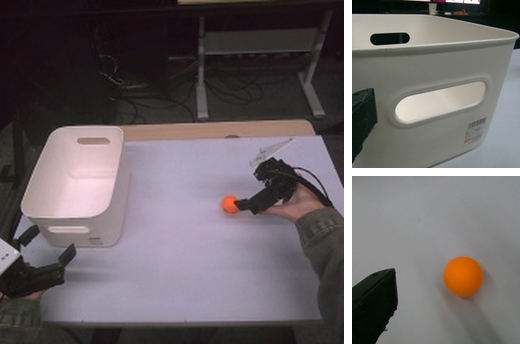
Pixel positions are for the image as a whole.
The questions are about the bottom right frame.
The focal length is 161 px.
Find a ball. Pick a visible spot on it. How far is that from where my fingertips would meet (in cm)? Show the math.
Where the fingertips would meet: pixel (471, 274), depth ≈ 11.2 cm
Ball: pixel (462, 276), depth ≈ 14.6 cm
Ahead = object depth - fingertip depth = 14.6 - 11.2 = 3.4 cm
Right of the fingertips ≈ -0.5 cm
Down from the fingertips ≈ 0.4 cm
Total distance = √(ahead² + right² + down²) = √(3.4² + (-0.5)² + 0.4²) = 3.5 cm
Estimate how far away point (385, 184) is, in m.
0.24
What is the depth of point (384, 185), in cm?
24.1
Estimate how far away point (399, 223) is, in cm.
21.3
